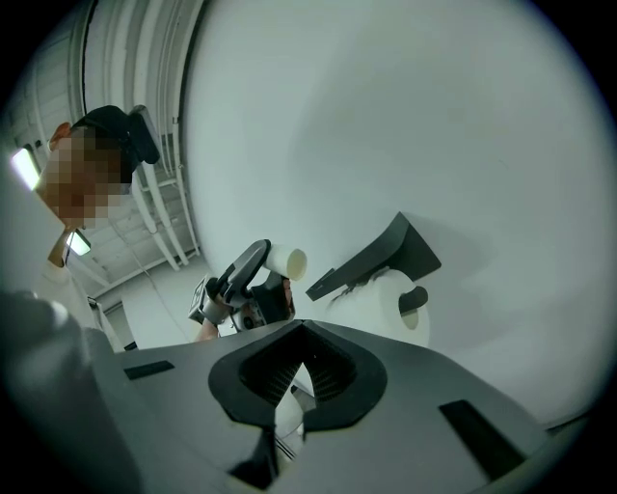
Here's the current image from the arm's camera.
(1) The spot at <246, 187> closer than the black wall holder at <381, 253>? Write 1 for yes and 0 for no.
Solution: 0
